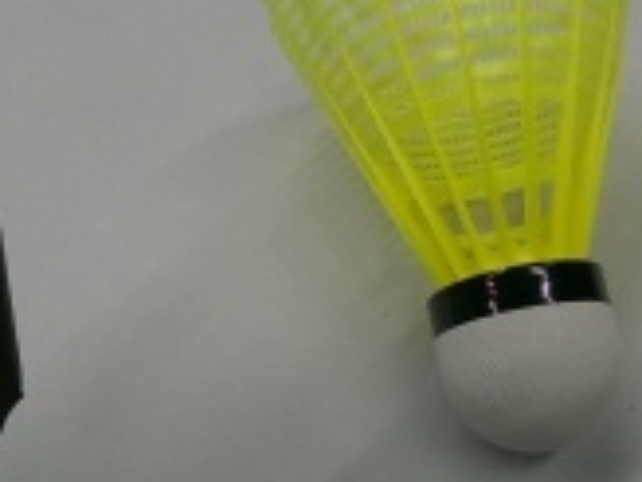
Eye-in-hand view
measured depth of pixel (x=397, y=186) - 128 millimetres
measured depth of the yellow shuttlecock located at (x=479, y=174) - 119 millimetres
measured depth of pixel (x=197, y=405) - 141 millimetres
